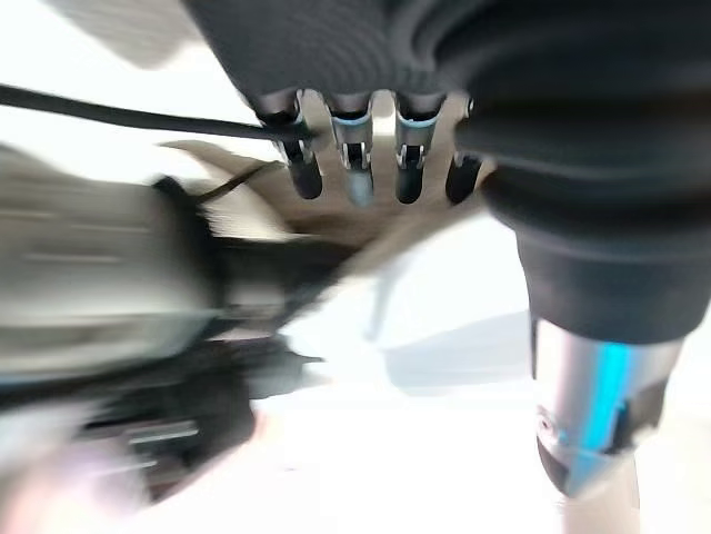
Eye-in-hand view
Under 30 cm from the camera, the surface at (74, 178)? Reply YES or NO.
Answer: YES
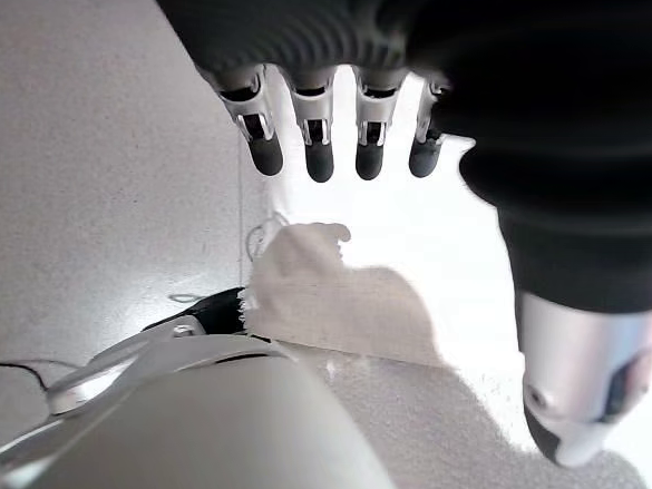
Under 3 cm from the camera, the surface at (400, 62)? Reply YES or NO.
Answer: NO
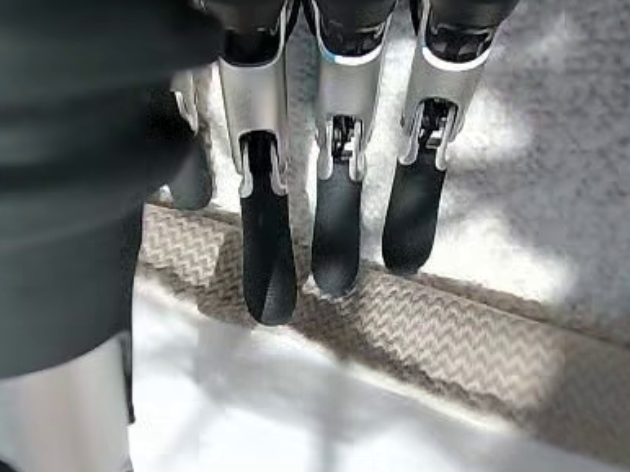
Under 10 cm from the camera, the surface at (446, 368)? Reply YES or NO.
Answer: NO
